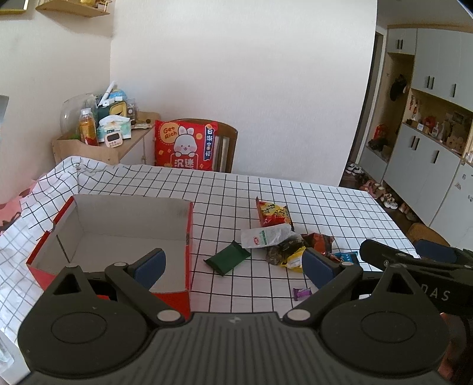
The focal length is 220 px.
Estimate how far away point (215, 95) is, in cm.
118.4
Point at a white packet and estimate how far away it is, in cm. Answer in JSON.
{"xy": [265, 236], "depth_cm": 46.6}
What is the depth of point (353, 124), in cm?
127.8
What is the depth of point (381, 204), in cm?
223.8
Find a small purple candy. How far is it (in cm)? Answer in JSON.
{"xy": [302, 293], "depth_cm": 38.7}
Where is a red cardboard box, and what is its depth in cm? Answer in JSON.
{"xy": [189, 237], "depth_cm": 36.1}
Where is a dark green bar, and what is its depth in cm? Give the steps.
Location: (226, 260)
Endpoints: (222, 249), (234, 267)
Apparent size = sqrt((234 - 222)^2 + (267 - 249)^2) = 22 px
Real size ≈ 4.6 cm
Distance from the camera = focal length * real size / apparent size = 220 * 4.6 / 22 = 46.0 cm
